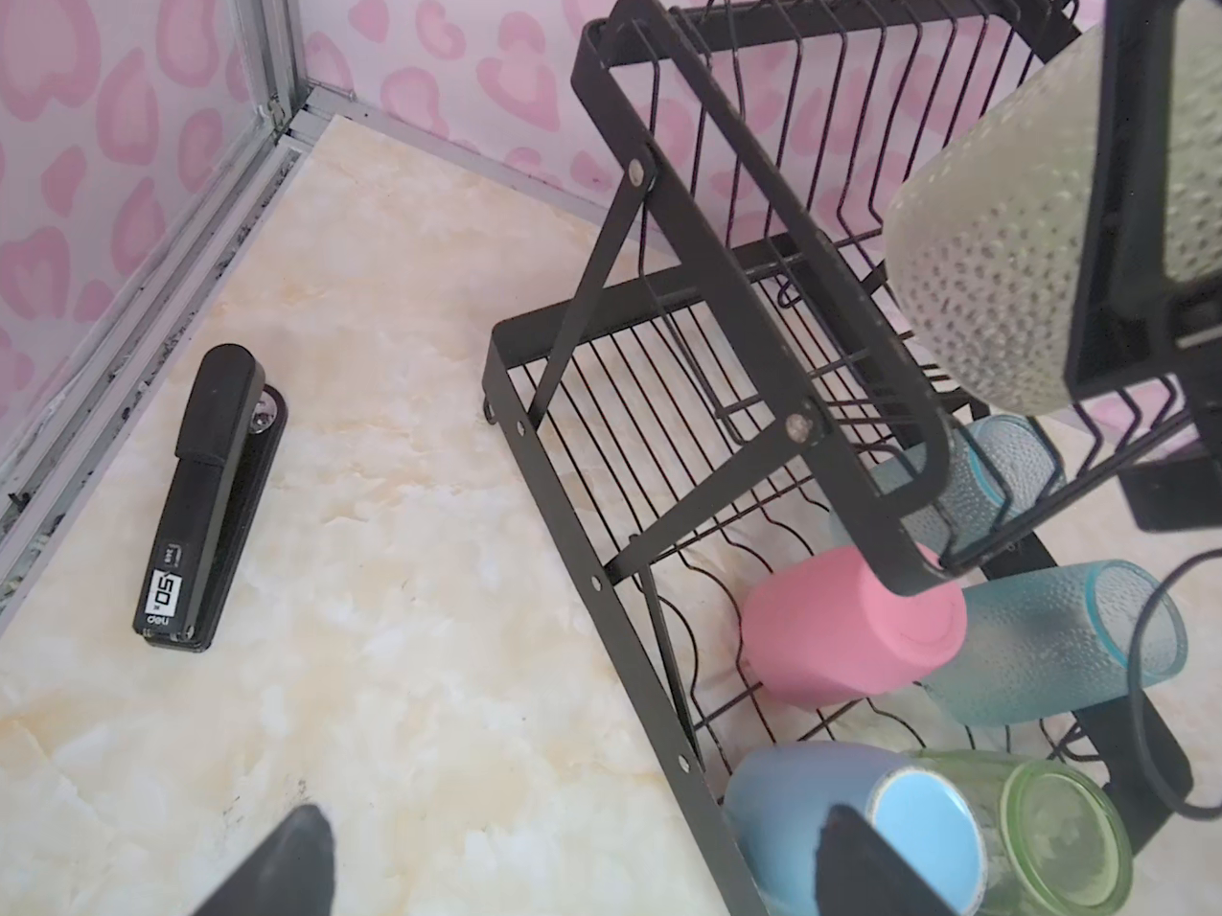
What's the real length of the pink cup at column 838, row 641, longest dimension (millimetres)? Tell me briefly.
Physically, the pink cup at column 838, row 641 is about 118mm in length.
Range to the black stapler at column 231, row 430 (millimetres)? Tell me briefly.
From the viewpoint of this photo, the black stapler at column 231, row 430 is 336mm away.
